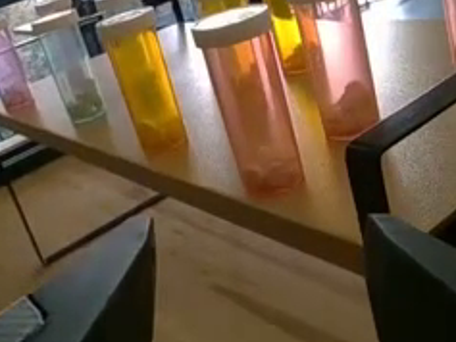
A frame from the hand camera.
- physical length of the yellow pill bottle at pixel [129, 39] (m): 0.063
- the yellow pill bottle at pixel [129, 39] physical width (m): 0.023
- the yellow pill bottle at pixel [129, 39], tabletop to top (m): 0.057
